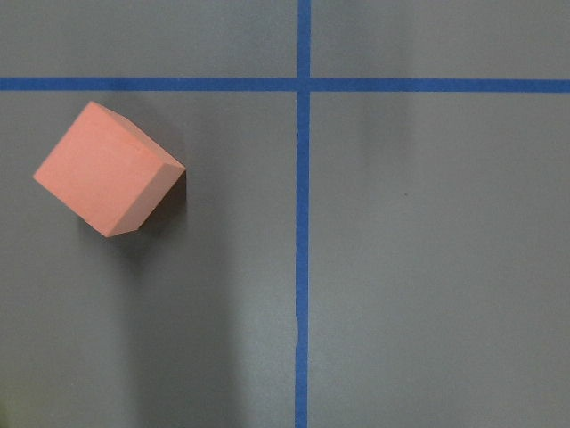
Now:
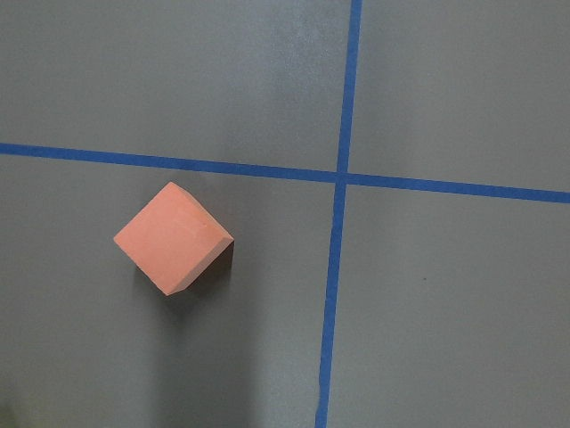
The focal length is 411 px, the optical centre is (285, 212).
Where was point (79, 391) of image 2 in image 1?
[35, 351]
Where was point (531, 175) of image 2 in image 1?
[524, 62]
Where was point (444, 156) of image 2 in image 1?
[423, 48]
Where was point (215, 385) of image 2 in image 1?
[184, 330]
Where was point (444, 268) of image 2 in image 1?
[428, 180]
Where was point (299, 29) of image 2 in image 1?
out of view
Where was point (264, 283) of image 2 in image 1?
[226, 216]
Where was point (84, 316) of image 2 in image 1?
[26, 270]
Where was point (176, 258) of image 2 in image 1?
[108, 192]
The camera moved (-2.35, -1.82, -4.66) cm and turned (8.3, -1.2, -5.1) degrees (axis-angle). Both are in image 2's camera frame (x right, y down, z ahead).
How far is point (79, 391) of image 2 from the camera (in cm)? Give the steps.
Same point in image 1: (35, 351)
Lens distortion: small
Without the rotation = (35, 351) rotated by (-8.3, 1.2, 5.1) degrees = (18, 395)
Parallax in x = 18 - 79 = -61 px
Pixels from centre = 18 - 285 = -267 px
Depth = (focal length * move right - pixels from centre * move ahead) / parallax = (411 * (-2.35) - (-267) * (-4.66)) / (-61) = (-965.85 - 1244.22) / (-61) = -2210.07 / (-61) = 36.2 cm
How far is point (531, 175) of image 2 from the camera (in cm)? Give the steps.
Same point in image 1: (524, 62)
Lens distortion: small
Without the rotation = (524, 62) rotated by (-8.3, 1.2, 5.1) degrees = (536, 146)
Parallax in y = 146 - 175 = -29 px
Pixels from centre = 146 - 212 = -66 px
Depth = (focal length * move down - pixels from centre * move ahead) / parallax = (411 * (-1.82) - (-66) * (-4.66)) / (-29) = (-748.02 - 307.56) / (-29) = -1055.58 / (-29) = 36.4 cm
